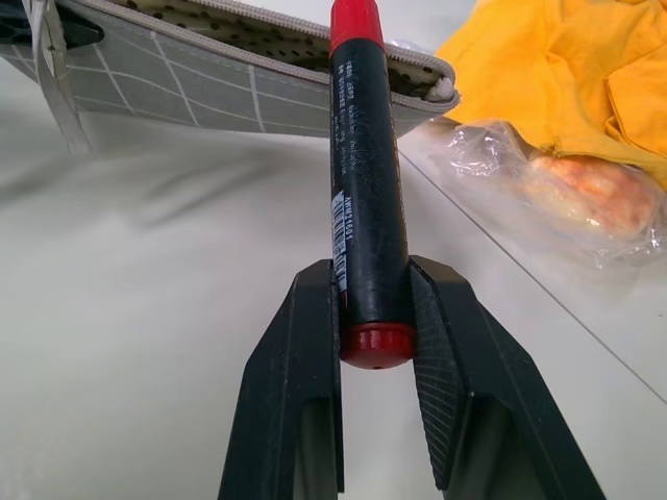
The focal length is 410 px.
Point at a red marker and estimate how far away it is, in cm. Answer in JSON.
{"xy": [367, 205], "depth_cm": 9.8}
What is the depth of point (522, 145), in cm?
29.9
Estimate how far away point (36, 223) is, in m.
0.193
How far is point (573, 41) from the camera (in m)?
0.318
